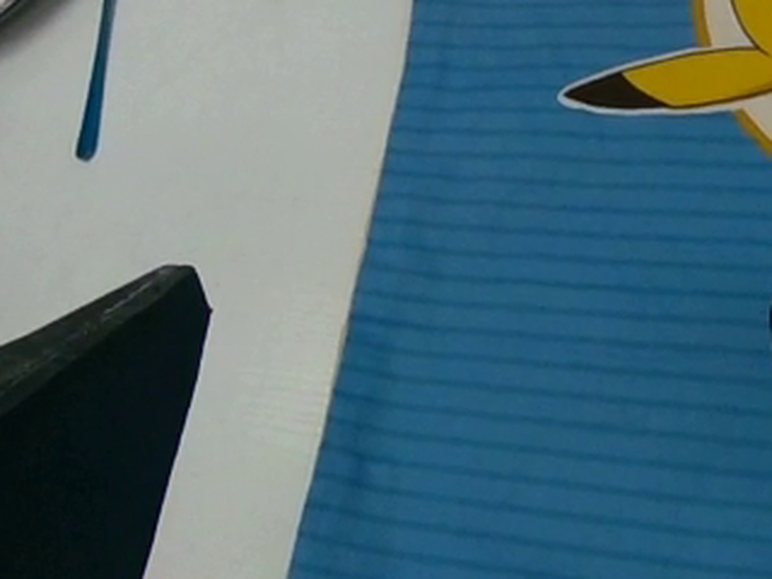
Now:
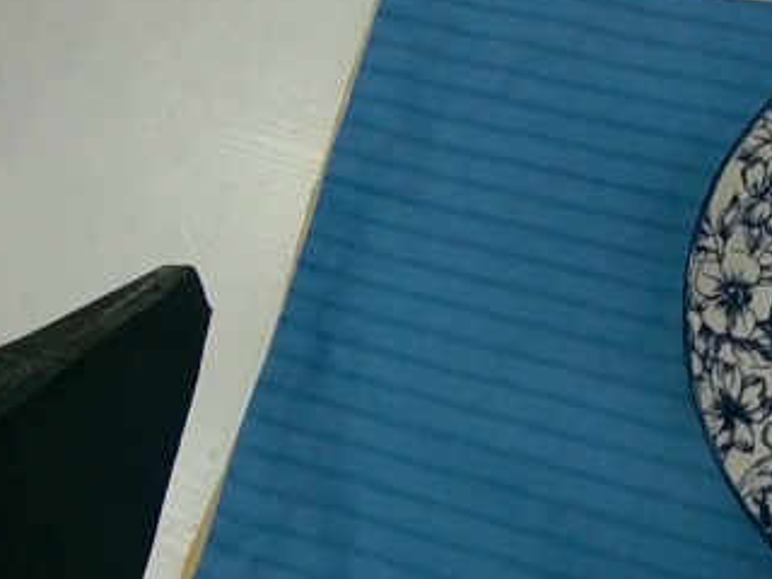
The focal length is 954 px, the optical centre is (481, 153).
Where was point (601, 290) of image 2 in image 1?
[602, 381]
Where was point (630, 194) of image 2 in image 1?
[616, 293]
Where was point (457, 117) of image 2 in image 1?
[459, 249]
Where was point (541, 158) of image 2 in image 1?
[535, 273]
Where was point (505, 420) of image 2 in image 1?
[531, 512]
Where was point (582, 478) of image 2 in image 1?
[607, 556]
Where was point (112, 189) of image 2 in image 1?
hidden
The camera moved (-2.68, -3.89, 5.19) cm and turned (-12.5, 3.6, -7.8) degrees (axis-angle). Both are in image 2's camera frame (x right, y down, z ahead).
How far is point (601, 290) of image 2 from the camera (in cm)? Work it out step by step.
Match in image 1: (602, 381)
Lens distortion: small
With the camera's turn undone = (602, 381) rotated by (12.5, -3.6, 7.8) degrees = (522, 178)
Parallax in y = 178 - 290 = -112 px
Pixels from centre = 178 - 153 = 25 px
Depth = (focal length * move down - pixels from centre * move ahead) / parallax = (954 * (-3.89) - 25 * 5.19) / (-112) = (-3711.06 - 129.75) / (-112) = -3840.81 / (-112) = 34.3 cm
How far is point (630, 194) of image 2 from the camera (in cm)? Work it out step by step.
Match in image 1: (616, 293)
Lens distortion: small
With the camera's turn undone = (616, 293) rotated by (12.5, -3.6, 7.8) degrees = (548, 97)
Parallax in y = 97 - 194 = -97 px
Pixels from centre = 97 - 153 = -56 px
Depth = (focal length * move down - pixels from centre * move ahead) / parallax = (954 * (-3.89) - (-56) * 5.19) / (-97) = (-3711.06 - (-290.64)) / (-97) = -3420.42 / (-97) = 35.3 cm
